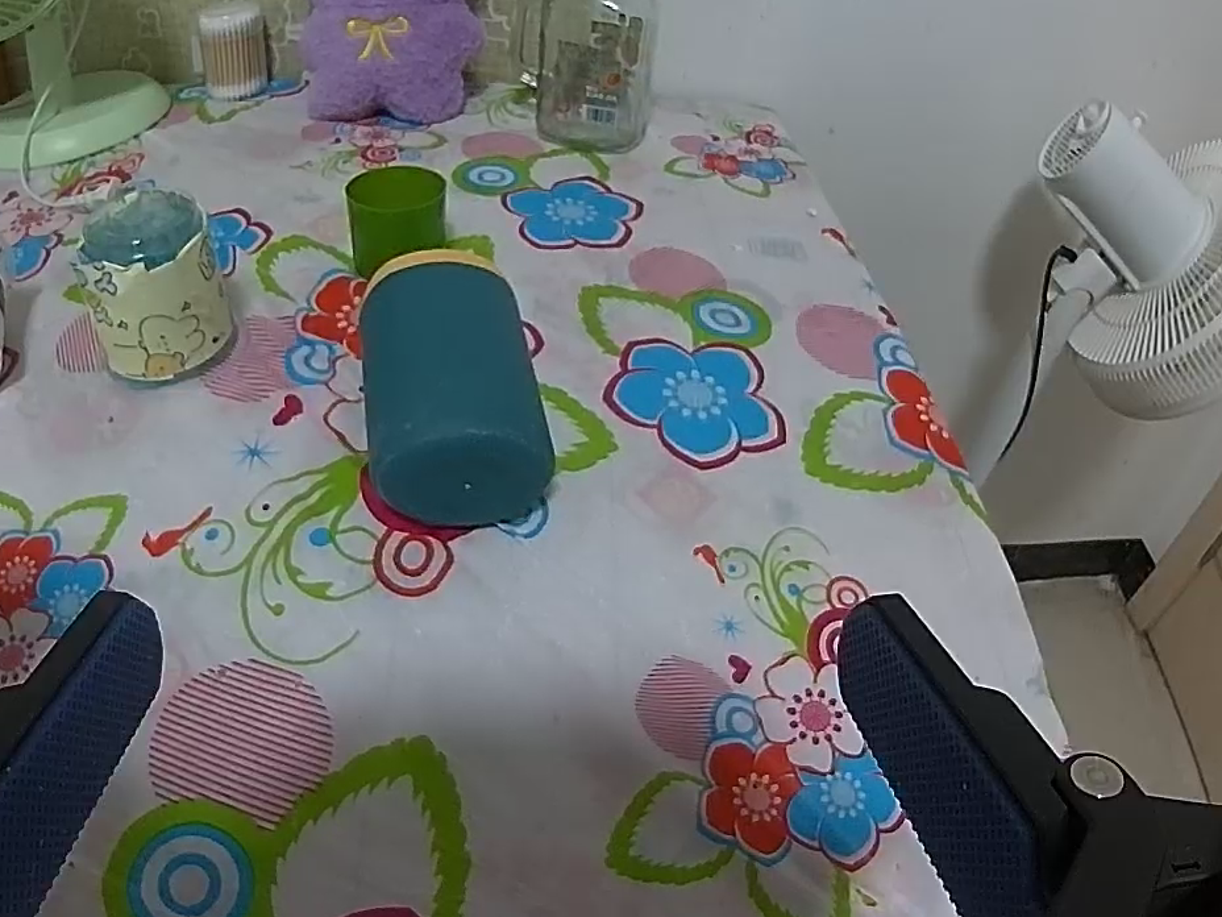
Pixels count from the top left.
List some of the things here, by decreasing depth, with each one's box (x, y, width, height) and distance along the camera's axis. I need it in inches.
1. cotton swab container: [198, 1, 71, 99]; 24.5 in
2. green plastic cup: [345, 166, 101, 112]; 15.3 in
3. teal cylindrical container: [359, 249, 197, 278]; 10.3 in

